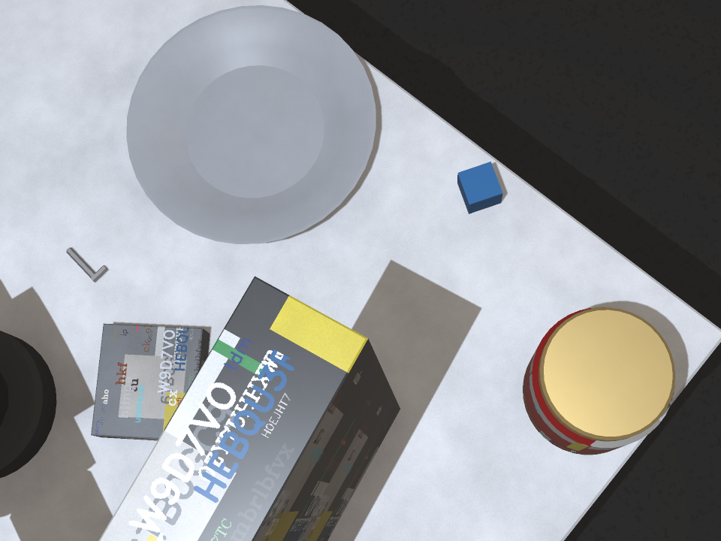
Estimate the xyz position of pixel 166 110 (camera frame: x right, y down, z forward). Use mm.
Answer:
(-146, -120, 811)

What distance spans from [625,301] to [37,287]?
0.43m

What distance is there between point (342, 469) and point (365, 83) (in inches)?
12.18

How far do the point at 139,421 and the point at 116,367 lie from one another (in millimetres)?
42

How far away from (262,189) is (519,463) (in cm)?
27.2

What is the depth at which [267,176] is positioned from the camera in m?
0.80

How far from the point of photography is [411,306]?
0.78 metres

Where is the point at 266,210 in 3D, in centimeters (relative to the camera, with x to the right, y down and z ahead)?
(-6.9, -4.4, 78.9)

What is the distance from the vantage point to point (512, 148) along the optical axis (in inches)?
65.68

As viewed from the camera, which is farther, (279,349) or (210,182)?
(210,182)

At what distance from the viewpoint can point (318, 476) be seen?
0.53m

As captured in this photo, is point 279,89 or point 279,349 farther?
point 279,89

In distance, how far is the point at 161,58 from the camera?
0.81 meters

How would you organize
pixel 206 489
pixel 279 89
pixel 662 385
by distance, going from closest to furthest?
pixel 206 489 < pixel 662 385 < pixel 279 89

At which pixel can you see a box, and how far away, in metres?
(144, 378), 0.753 metres

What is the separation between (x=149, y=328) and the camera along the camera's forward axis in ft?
2.49

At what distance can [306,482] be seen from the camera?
49.2 centimetres

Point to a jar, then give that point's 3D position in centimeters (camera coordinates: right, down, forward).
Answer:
(598, 381), at (14.3, 6.6, 64.4)

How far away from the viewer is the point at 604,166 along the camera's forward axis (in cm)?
165.0
